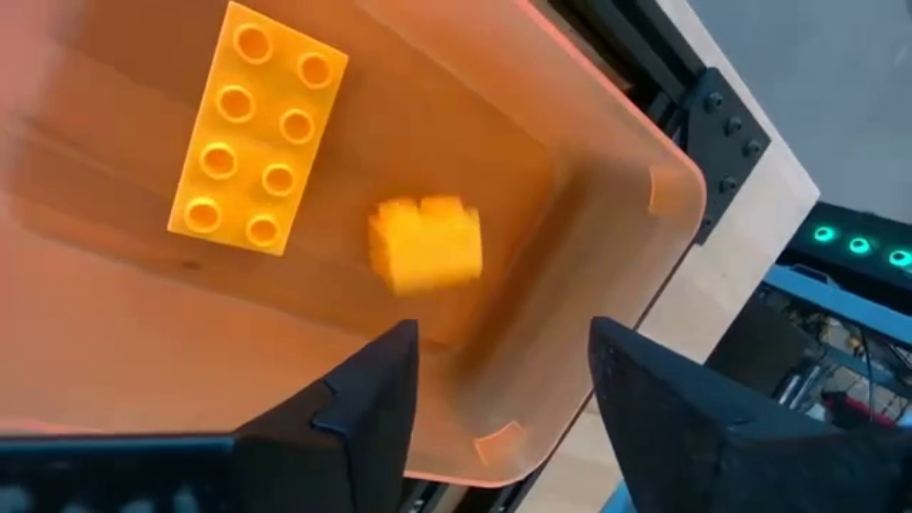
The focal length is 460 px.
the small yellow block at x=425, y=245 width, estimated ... 0.04 m
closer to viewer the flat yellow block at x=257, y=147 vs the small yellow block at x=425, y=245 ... the flat yellow block
